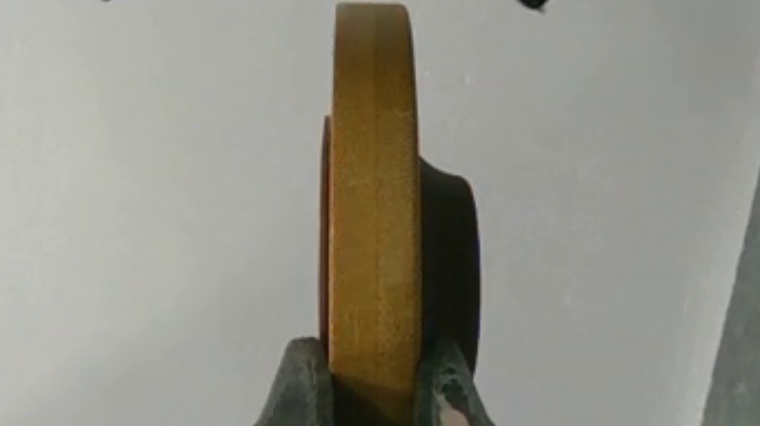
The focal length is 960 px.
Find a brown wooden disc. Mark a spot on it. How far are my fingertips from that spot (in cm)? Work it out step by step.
Where the fingertips would meet: at (382, 358), depth ≈ 14.9 cm
Brown wooden disc: at (370, 158), depth ≈ 13.2 cm
Ahead = object depth - fingertip depth = 13.2 - 14.9 = -1.7 cm
Right of the fingertips ≈ -0.1 cm
Down from the fingertips ≈ -2.9 cm
Distance = √(ahead² + right² + down²) = √((-1.7)² + (-0.1)² + (-2.9)²) = 3.4 cm
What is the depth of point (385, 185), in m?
0.130
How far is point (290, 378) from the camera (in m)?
0.122
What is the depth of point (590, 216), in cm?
66.1
